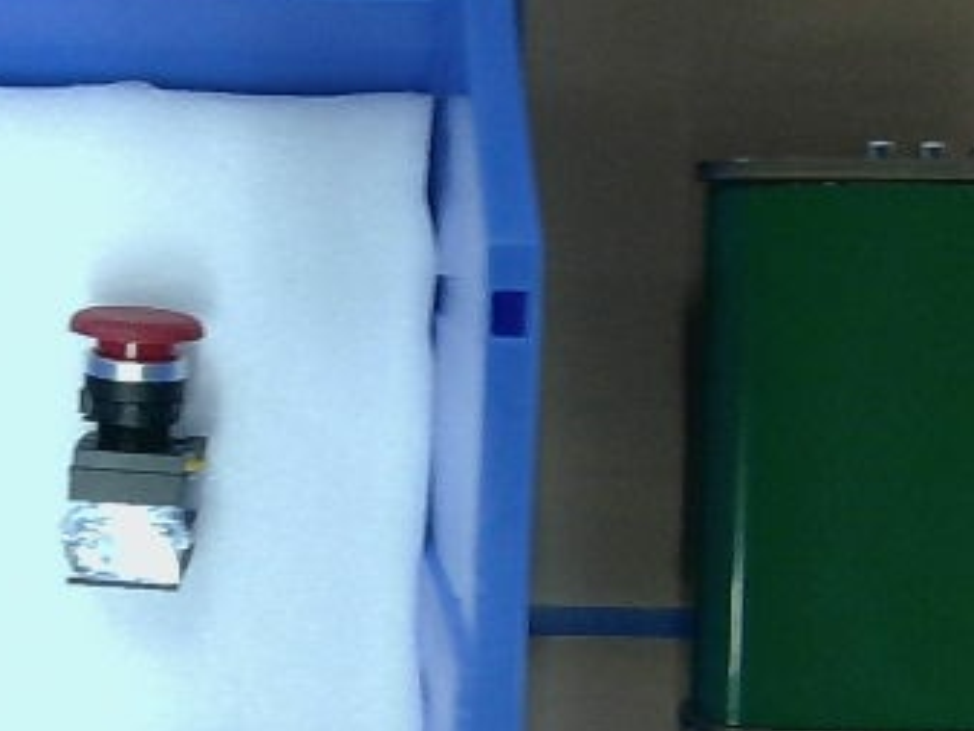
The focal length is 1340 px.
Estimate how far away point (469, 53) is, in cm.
32.3
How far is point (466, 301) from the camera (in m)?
0.332
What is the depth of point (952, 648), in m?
0.368
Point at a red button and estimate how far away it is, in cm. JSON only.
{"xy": [128, 333], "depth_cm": 36.4}
